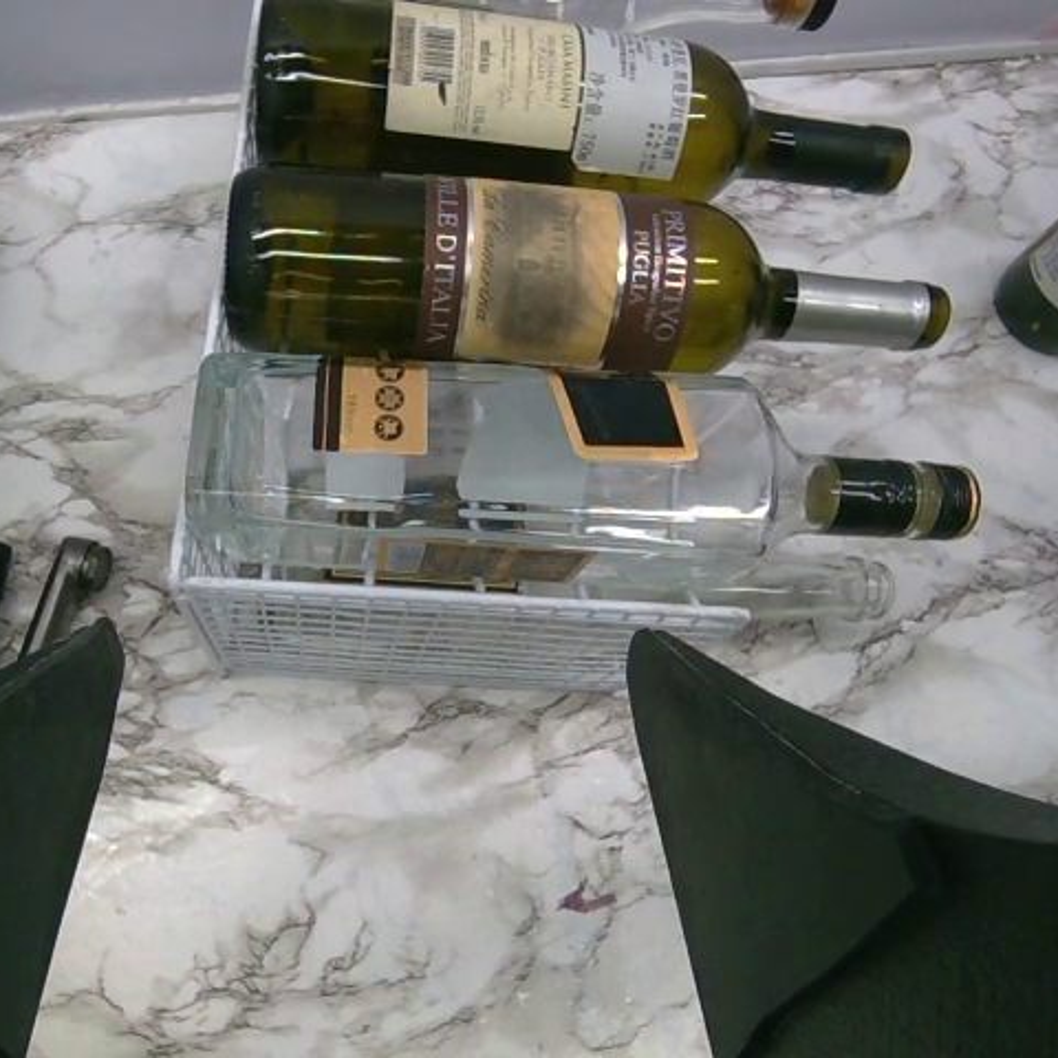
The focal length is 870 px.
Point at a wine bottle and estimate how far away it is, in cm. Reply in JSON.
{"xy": [344, 263], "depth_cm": 31.0}
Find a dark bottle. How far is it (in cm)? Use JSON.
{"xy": [1054, 292], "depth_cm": 49.8}
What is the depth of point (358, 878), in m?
0.397
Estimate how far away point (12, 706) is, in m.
0.110
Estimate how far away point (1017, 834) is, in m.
0.061
